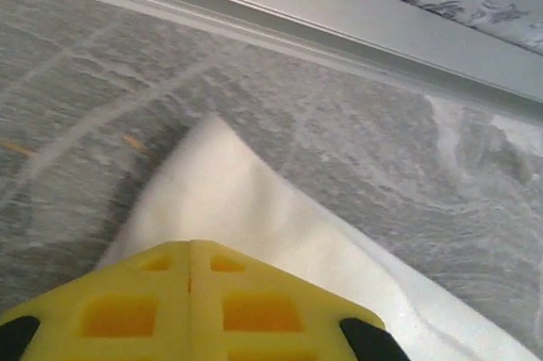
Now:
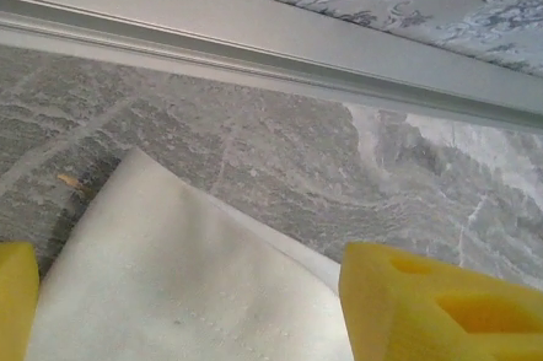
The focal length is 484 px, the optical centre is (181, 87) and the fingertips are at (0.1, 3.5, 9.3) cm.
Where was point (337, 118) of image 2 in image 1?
[417, 110]
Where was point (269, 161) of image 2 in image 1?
[342, 147]
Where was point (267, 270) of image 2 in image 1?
[340, 262]
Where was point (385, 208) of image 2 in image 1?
[462, 213]
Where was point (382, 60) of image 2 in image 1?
[467, 57]
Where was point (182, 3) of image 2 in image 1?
out of view
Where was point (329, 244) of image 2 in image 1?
[400, 244]
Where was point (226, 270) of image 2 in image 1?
[294, 257]
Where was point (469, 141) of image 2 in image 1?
out of view
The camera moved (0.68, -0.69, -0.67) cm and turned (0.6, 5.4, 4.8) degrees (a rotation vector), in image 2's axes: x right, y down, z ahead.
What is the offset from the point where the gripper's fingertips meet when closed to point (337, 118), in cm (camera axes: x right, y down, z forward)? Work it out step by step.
Match in image 1: (417, 110)
Lens distortion: small, but the parallax is too slight for a reliable depth
Estimated depth: about 15.4 cm
Right of the camera = (x - centre x) * depth / focal length = (337 - 181) * 15.4 / 484 = 5.0 cm
Down from the camera = (y - centre y) * depth / focal length = (118 - 87) * 15.4 / 484 = 1.0 cm
From the fingertips = (right, down, depth) - fingertips = (5.0, 1.0, 15.4) - (0.1, 3.5, 9.3) = (4.9, -2.5, 6.1) cm
Would closing now pinch that exact spot? no
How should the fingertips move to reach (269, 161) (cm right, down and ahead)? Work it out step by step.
Match in image 1: (342, 147)
Lens distortion: small
Without the rotation = (342, 147) rotated by (-0.6, -5.4, -4.8) degrees = (297, 139)
Shift in x = 297 - 269 = 28 px
Pixels from centre = 297 - 181 = 116 px
Depth = (focal length * move right - pixels from centre * move ahead) / shift = (484 * 0.68 - 116 * (-0.67)) / 28 = (329.12 - (-77.72)) / 28 = 406.84 / 28 = 14.5 cm
Right of the camera = (x - centre x) * depth / focal length = (269 - 181) * 14.5 / 484 = 2.6 cm
Down from the camera = (y - centre y) * depth / focal length = (161 - 87) * 14.5 / 484 = 2.2 cm
From the fingertips = (right, down, depth) - fingertips = (2.6, 2.2, 14.5) - (0.1, 3.5, 9.3) = (2.5, -1.3, 5.2) cm
Would closing now pinch that exact spot? no
